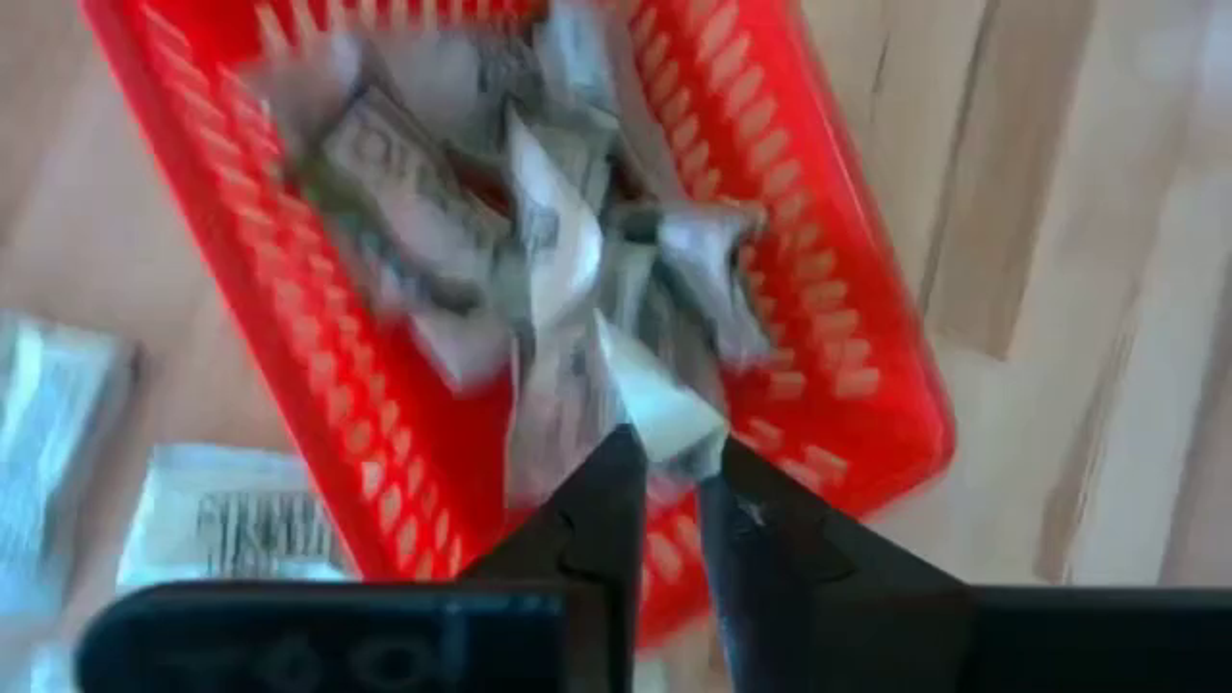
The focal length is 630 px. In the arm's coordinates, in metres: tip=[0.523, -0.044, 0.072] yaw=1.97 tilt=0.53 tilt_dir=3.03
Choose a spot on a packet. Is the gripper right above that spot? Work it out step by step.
Packet: pixel (66, 366)
Going straight down, the gripper lands at: (678, 460)
Gap right in the picture ≈ -0.118 m
Gap up in the picture ≈ 0.018 m
Picture right, in the arm's axes = (cos(yaw), sin(yaw)) = (cos(1.97), sin(1.97)) = (-0.389, 0.921)
Picture up, in the arm's axes = (-sin(yaw), cos(yaw)) = (-0.921, -0.389)
Move = gap right * picture right + gap up * picture up = -0.118 * (-0.389, 0.921) + 0.018 * (-0.921, -0.389) = (0.029, -0.116) m
Goal = tip + move = (0.523, -0.044) + (0.029, -0.116) = (0.552, -0.160) m
Distance to move = sqrt(0.029^2 + (-0.116)^2) = 0.120 m
Lined up (within 0.02 m)? 0.120 >= 0.02, so no
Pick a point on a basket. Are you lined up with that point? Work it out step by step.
Basket: pixel (840, 412)
Going straight down, the gripper lands at: (678, 460)
Gap right in the picture ≈ 0.049 m
Gap up in the picture ≈ 0.009 m
Picture right, in the arm's axes = (cos(yaw), sin(yaw)) = (cos(1.97), sin(1.97)) = (-0.389, 0.921)
Picture up, in the arm's axes = (-sin(yaw), cos(yaw)) = (-0.921, -0.389)
Move = gap right * picture right + gap up * picture up = 0.049 * (-0.389, 0.921) + 0.009 * (-0.921, -0.389) = (-0.027, 0.042) m
Goal = tip + move = (0.523, -0.044) + (-0.027, 0.042) = (0.496, -0.002) m
Distance to move = sqrt((-0.027)^2 + 0.042^2) = 0.050 m
Lined up (within 0.02 m)? 0.050 >= 0.02, so no
